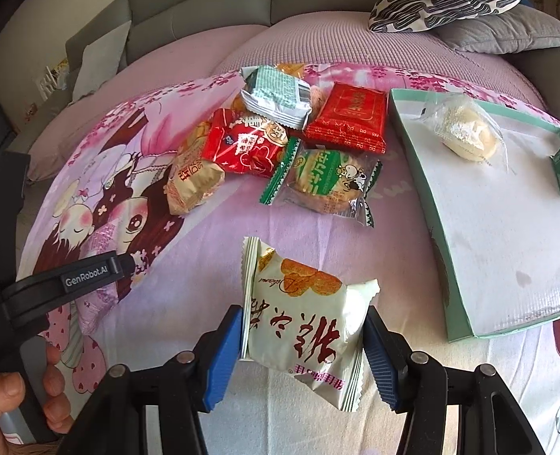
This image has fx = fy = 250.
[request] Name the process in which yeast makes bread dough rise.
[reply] Fermentation
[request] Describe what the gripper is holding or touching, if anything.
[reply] The blue-tipped gripper jaws are on either side of a shiny cream snack packet with dark red writing, seemingly gripping it.
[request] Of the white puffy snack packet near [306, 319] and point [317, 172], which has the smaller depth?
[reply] white puffy snack packet near [306, 319]
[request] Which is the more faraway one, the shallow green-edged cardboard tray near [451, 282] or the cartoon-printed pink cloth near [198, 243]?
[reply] cartoon-printed pink cloth
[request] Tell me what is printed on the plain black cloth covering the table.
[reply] The cloth is pink, with cartoon characters.
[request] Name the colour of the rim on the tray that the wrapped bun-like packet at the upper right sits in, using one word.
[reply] Green
